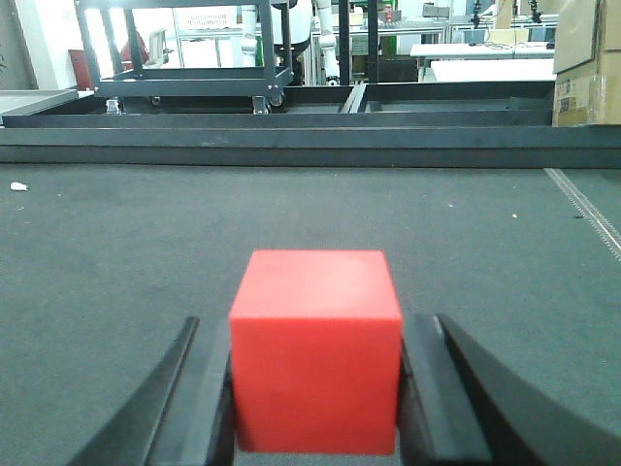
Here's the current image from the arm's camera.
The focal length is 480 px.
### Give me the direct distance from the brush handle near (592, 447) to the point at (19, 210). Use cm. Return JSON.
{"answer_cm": null}

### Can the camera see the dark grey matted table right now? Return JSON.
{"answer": true}

